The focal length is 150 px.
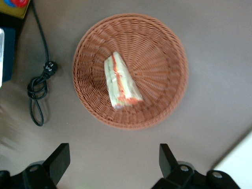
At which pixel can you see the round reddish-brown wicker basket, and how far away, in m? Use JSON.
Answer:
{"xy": [169, 47], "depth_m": 0.373}

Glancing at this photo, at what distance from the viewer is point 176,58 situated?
0.371m

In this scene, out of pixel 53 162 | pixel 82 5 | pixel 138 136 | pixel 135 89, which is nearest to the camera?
pixel 53 162

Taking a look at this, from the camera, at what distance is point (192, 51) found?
15.81 inches

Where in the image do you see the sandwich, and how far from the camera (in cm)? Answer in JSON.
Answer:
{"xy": [121, 83], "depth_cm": 34.2}

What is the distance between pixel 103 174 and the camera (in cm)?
53.7

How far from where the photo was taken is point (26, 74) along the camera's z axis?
480 mm

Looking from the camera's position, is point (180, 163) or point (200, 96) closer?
point (200, 96)

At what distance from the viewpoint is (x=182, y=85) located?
375 mm

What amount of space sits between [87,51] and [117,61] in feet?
0.305

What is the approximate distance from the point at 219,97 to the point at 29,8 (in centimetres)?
58.7

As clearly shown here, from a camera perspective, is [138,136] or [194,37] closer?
[194,37]

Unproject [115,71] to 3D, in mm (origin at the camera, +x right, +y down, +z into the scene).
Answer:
(-29, -61, 366)

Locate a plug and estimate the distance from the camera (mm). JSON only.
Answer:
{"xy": [50, 67], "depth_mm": 438}

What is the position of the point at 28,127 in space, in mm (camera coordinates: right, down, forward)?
(-345, 108, 529)

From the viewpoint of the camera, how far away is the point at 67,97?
0.481 metres

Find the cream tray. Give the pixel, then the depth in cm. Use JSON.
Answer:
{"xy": [241, 162], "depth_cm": 45.7}

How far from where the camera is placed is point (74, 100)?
0.481 m

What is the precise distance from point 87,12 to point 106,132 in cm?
35.7

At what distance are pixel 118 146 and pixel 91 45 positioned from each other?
12.70 inches

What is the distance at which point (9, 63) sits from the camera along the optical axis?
43.6cm
